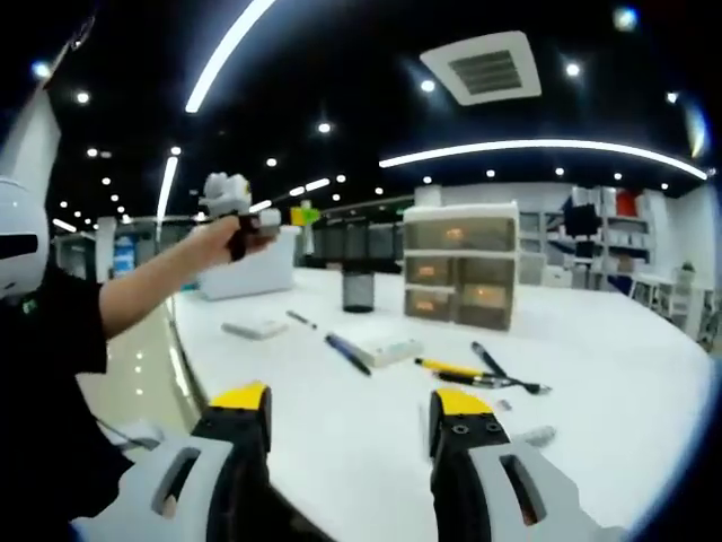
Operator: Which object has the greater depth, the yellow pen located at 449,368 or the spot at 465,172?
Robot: spot at 465,172
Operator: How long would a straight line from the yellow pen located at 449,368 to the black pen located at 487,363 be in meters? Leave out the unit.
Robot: 0.057
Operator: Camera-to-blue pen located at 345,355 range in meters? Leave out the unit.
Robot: 0.323
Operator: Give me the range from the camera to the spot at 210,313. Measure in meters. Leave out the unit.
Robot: 0.542
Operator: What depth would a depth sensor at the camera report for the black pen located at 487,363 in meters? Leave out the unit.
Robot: 0.262
